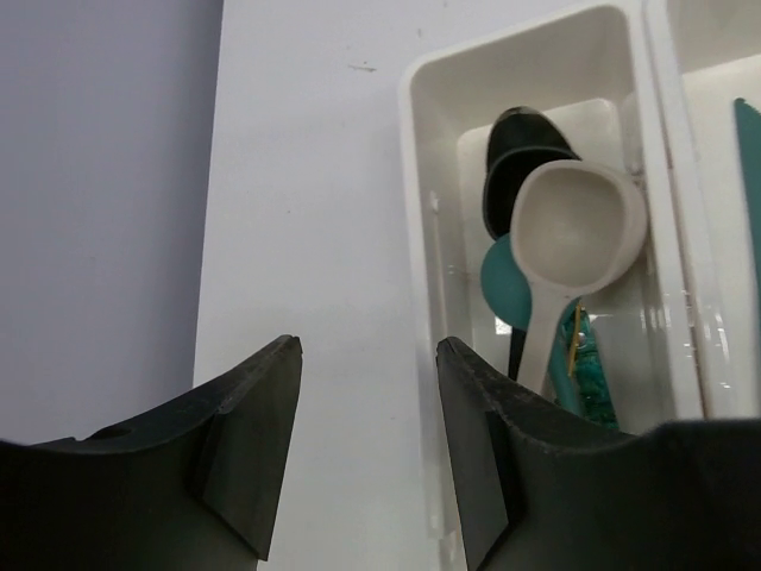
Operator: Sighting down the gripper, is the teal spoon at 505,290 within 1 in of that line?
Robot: No.
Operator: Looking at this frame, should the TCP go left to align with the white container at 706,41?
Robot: No.
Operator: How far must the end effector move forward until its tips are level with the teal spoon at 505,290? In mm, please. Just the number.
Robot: 41
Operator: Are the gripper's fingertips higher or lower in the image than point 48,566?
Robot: Higher.
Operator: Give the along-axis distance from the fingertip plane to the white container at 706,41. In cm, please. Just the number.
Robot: 10.7
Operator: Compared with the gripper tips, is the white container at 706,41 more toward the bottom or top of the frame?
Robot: Top.
